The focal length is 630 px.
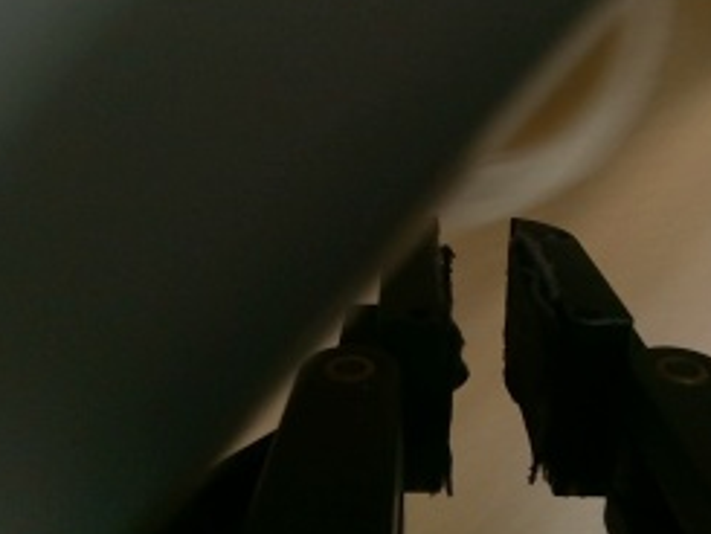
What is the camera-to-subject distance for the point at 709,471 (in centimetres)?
5.5

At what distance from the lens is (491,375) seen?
18.5 cm

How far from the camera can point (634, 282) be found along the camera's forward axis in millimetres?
180

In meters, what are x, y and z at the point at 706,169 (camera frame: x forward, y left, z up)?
(0.176, -0.103, 0.029)

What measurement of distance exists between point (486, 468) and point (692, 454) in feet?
0.45

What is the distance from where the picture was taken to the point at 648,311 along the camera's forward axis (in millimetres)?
179

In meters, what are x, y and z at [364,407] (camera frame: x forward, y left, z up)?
(0.067, -0.001, -0.015)

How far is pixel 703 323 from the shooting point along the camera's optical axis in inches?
6.99

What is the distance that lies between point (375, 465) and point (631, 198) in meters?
0.15

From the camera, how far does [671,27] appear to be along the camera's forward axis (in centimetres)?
17.6

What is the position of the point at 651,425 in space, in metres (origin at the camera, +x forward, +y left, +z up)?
(0.066, -0.032, -0.017)

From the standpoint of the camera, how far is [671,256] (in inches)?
7.01

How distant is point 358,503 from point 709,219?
16.3 centimetres

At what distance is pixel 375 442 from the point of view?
0.06 m

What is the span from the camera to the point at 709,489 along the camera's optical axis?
53 millimetres
